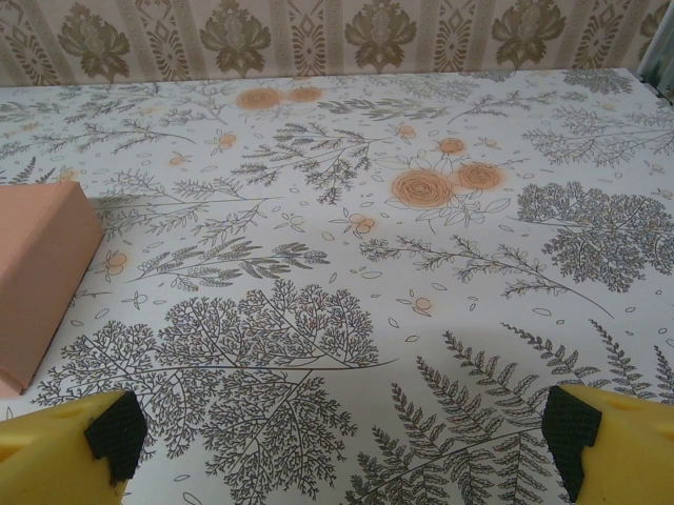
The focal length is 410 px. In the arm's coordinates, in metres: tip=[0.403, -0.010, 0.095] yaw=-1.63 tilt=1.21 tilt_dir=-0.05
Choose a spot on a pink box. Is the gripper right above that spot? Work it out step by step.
Pink box: pixel (37, 275)
Spot straight below the gripper: (352, 501)
Gap right in the image: about -0.146 m
Gap up in the image: about 0.088 m
Image right, in the arm's axes = (cos(yaw), sin(yaw)) = (cos(-1.63), sin(-1.63)) = (-0.059, -0.998)
Image up, in the arm's axes = (-sin(yaw), cos(yaw)) = (0.998, -0.059)
Move = gap right * image right + gap up * image up = -0.146 * (-0.059, -0.998) + 0.088 * (0.998, -0.059) = (0.096, 0.141) m
New position = tip + move = (0.403, -0.010) + (0.096, 0.141) = (0.499, 0.131) m
Distance to move = sqrt(0.096^2 + 0.141^2) = 0.171 m
Lined up (within 0.02 m)? 0.171 >= 0.02, so no
